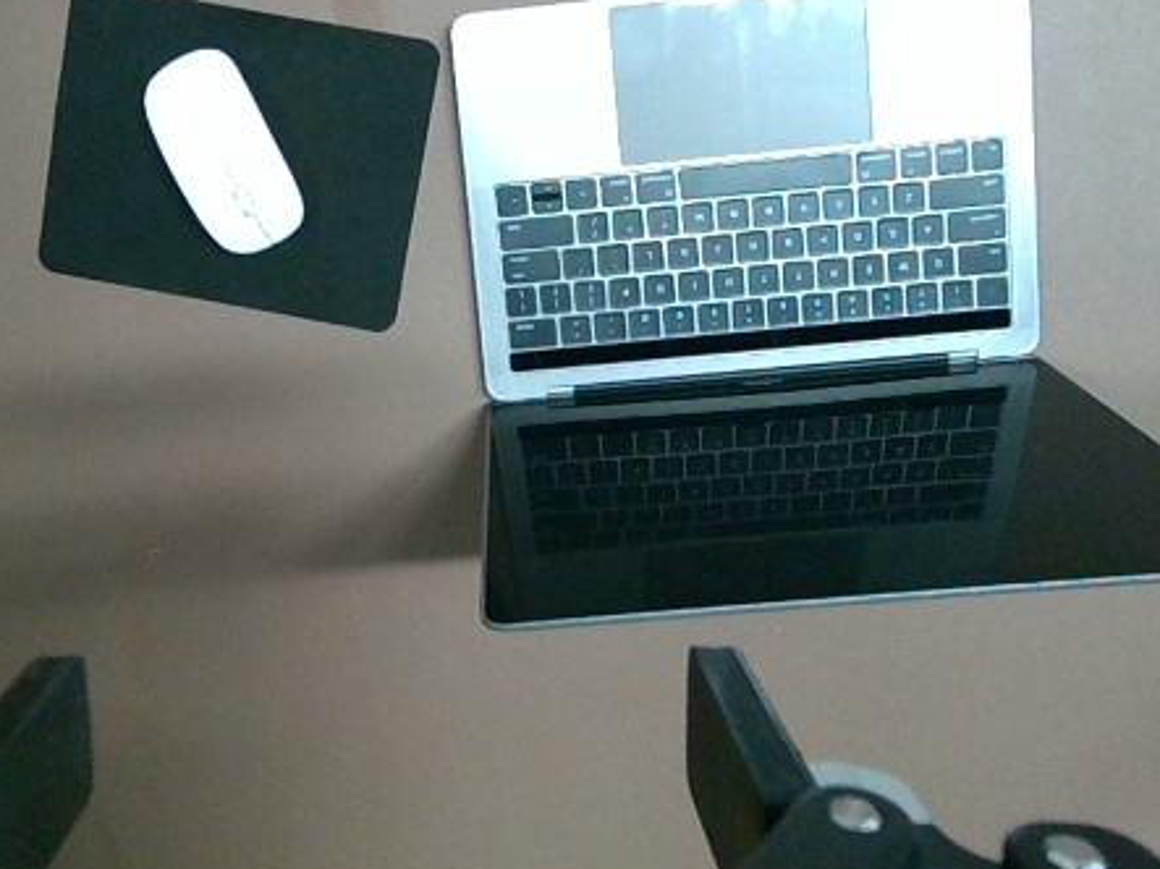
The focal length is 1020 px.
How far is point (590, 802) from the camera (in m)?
0.60
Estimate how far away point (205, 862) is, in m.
0.61
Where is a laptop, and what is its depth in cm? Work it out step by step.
Position in the image: (768, 181)
Opposite edges: (470, 215), (1033, 159)
Span in pixels = √((1033 - 470)² + (215 - 159)²) = 566 px
True span ≈ 30.1 cm
Distance = focal length · true span / span in pixels = 1020 · 30.1 / 566 = 54.2 cm
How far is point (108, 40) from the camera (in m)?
0.56
